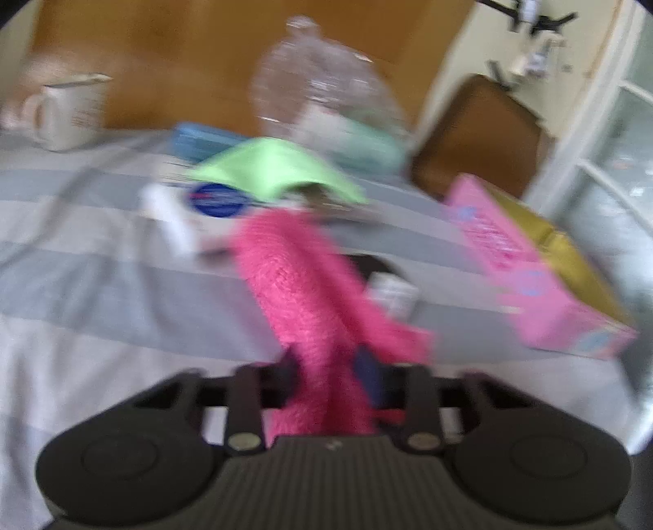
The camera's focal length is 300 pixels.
For this image, determine the depth of the spot at pixel <309, 85>. Answer in centimetres. 35.8
Estimate the distance between the camera and the spot at pixel <427, 149>. Answer in centimetres. 53.2
Length of the straight line joining the pink box at pixel <530, 269> and the white packet at pixel <183, 212>? Answer in centimetres. 33.5
From the camera's point of view, is the spot at pixel <421, 169> more than 100 cm away? nope
What's the depth to the white packet at pixel <183, 212>? Answer in centimetres. 18.6
